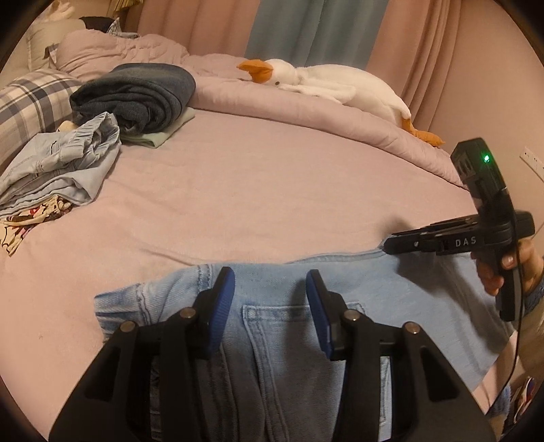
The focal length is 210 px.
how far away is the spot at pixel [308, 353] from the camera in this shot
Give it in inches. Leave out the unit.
4.0
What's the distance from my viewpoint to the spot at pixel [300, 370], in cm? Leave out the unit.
9.4
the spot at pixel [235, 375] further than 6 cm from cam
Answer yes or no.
yes
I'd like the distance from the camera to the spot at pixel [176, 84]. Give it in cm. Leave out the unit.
27.1
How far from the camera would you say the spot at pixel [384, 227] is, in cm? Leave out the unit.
24.0
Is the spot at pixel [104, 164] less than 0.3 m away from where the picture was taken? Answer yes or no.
yes
